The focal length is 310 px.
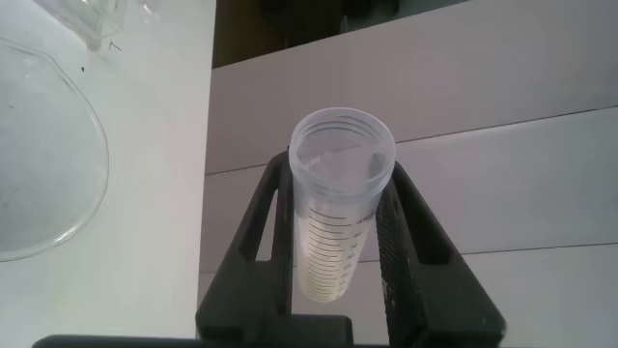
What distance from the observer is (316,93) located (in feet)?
3.659

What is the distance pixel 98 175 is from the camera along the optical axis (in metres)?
0.249

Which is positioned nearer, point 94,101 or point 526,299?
point 94,101

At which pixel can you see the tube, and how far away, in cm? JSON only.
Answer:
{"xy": [340, 209], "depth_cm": 10.6}

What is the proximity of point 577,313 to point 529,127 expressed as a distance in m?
0.552

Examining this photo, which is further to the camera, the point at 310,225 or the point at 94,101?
the point at 94,101

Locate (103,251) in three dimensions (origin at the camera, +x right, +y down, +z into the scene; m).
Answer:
(-0.158, 0.058, 0.242)

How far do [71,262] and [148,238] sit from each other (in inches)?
2.74

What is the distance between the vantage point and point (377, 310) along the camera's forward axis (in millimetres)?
824

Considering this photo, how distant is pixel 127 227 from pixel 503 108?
1.111 meters

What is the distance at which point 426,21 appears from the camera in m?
1.001

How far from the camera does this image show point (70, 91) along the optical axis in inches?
9.31

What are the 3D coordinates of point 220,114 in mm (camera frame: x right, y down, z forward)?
(-334, -244, 1215)

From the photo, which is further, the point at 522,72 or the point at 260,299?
the point at 522,72

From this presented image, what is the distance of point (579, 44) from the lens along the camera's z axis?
94.1 centimetres

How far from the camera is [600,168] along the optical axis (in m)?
0.929

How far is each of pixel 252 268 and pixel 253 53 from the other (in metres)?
2.810

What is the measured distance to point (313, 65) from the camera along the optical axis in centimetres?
109.6
